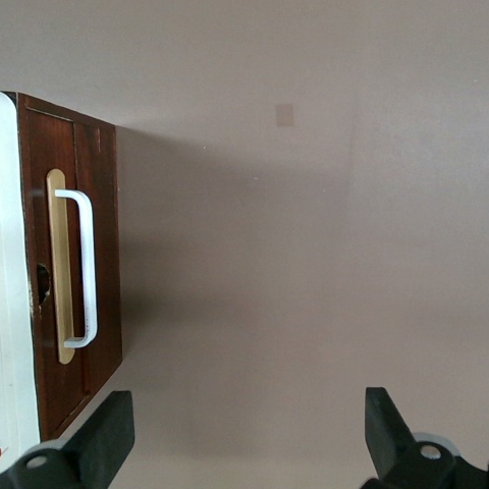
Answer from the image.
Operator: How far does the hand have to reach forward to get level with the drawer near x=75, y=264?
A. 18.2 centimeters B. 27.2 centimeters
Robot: B. 27.2 centimeters
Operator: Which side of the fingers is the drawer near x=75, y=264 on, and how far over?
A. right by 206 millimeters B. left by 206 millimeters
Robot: B. left by 206 millimeters
